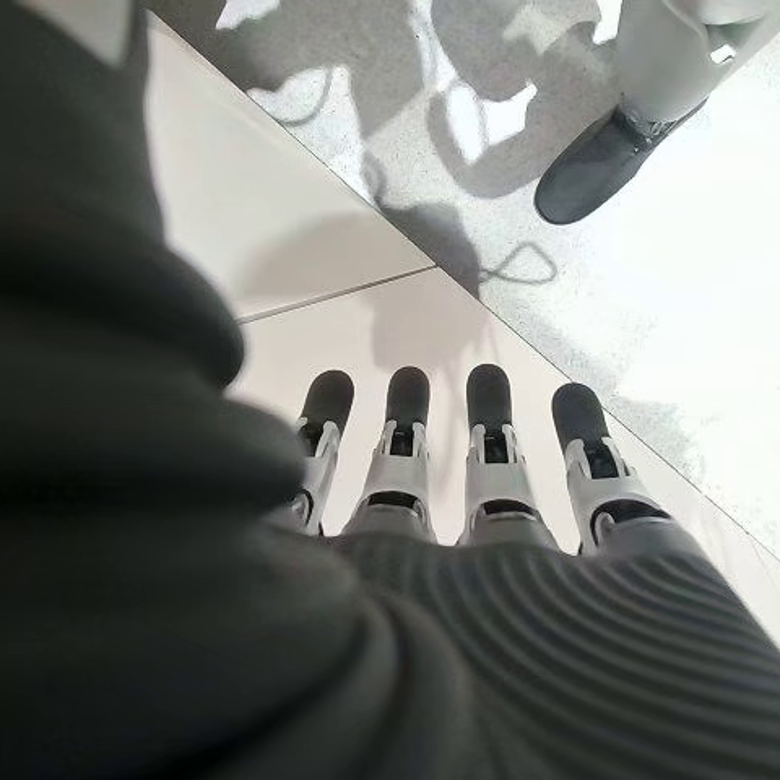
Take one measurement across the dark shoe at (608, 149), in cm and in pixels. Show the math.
True span ≈ 6.3 cm
Opposite edges: (588, 129), (634, 175)
Apparent span = √((634 - 588)² + (175 - 129)²) = 65 px
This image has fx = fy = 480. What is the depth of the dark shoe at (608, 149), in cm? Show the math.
Distance = focal length · true span / apparent span = 480 · 6.3 / 65 = 46.5 cm
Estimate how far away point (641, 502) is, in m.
0.088
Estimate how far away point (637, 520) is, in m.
0.084
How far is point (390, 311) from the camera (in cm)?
32.4
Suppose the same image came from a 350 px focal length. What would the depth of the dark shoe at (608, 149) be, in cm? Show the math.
Distance = focal length · true span / apparent span = 350 · 6.3 / 65 = 33.9 cm
